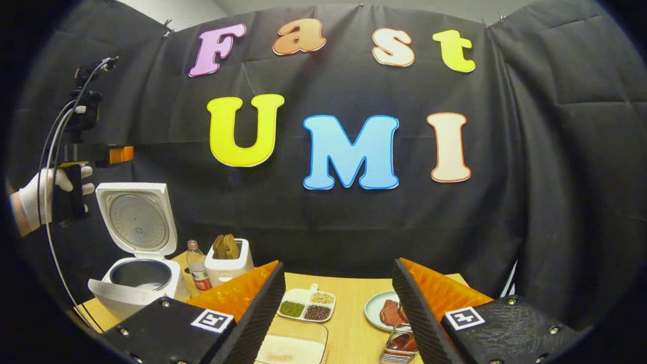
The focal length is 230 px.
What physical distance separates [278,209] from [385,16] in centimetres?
110.3

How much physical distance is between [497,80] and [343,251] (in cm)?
111.2

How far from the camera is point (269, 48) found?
78.4 cm

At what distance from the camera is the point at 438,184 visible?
754 millimetres

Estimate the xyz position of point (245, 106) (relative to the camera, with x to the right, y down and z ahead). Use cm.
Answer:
(-31.7, -33.5, 80.4)

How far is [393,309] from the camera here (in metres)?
0.493

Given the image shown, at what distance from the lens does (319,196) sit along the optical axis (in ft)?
2.635

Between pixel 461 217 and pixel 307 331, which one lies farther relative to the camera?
pixel 461 217

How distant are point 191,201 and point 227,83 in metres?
0.591

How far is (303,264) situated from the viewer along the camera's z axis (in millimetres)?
822

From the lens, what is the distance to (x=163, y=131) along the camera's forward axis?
82.8cm

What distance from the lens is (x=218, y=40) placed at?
0.789 m

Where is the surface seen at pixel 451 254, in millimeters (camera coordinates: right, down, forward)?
(509, 339, 750)

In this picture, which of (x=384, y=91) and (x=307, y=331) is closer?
(x=307, y=331)

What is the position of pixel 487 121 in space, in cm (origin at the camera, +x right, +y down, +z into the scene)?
(68.3, -27.9, 71.9)

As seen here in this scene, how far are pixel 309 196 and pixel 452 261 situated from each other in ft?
2.148

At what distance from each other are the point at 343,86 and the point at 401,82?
0.764 feet

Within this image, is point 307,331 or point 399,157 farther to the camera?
point 399,157

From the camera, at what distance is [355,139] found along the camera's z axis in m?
0.779

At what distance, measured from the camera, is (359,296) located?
23.53 inches

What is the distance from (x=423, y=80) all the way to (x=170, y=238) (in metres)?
1.076
